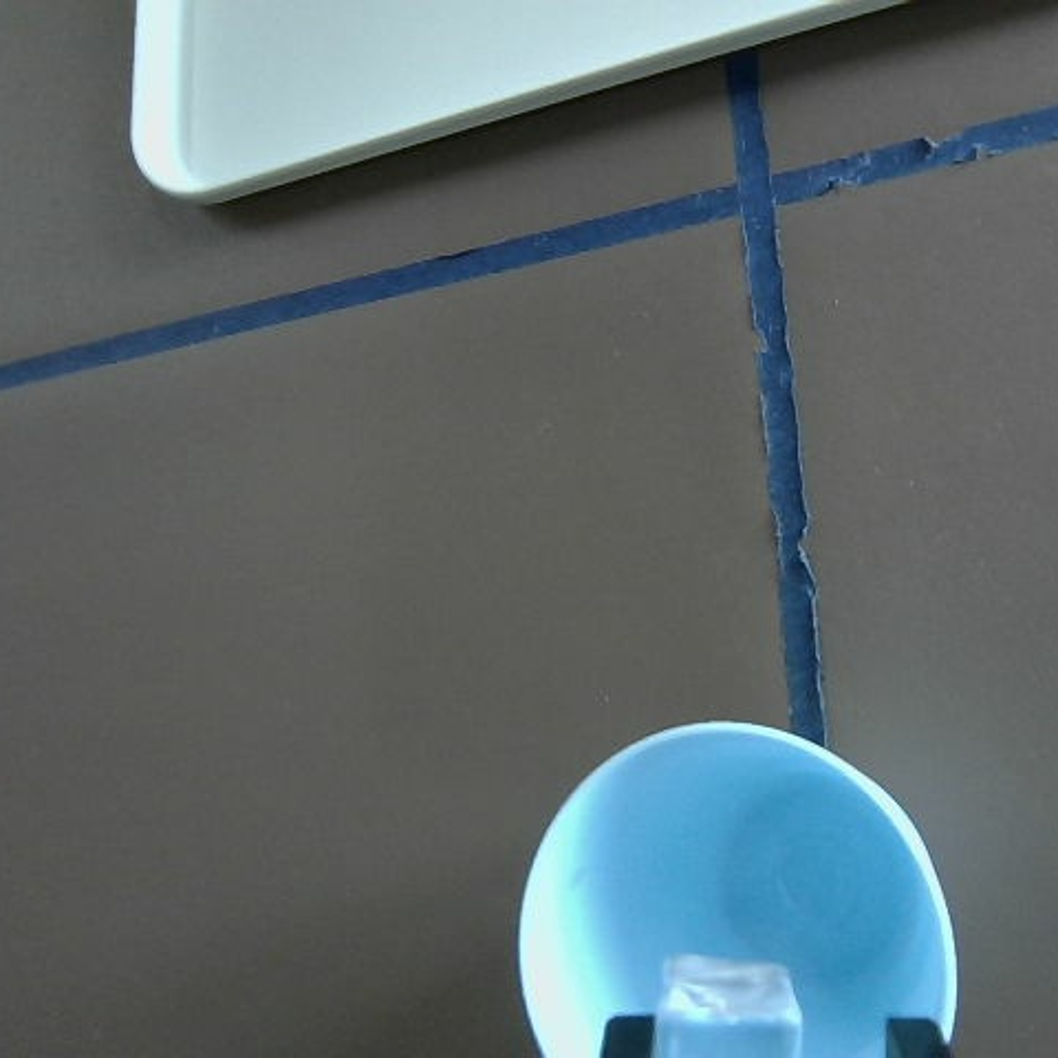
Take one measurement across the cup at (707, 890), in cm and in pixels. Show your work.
Real size ≈ 7.5 cm
Opposite edges: (525, 890), (940, 890)
Apparent size = 940 − 525 = 415 px
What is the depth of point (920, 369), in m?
0.267
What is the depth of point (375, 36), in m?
0.342
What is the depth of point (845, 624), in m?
0.261
